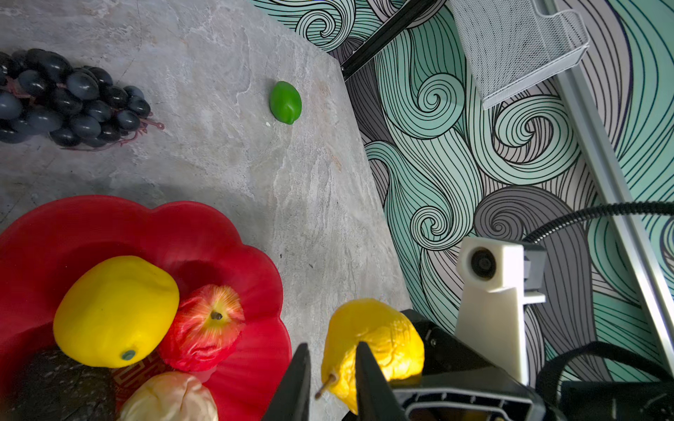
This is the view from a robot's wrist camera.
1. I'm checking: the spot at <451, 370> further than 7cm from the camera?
Yes
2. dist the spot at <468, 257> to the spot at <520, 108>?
My estimate is 49.9cm.
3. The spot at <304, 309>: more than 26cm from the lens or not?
Yes
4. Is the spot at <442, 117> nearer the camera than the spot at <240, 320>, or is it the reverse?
The spot at <240, 320> is nearer.
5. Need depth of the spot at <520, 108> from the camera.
Somewhere near 49.7cm.
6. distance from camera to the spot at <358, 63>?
70.1cm, roughly.
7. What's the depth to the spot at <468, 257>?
17.4cm or so.
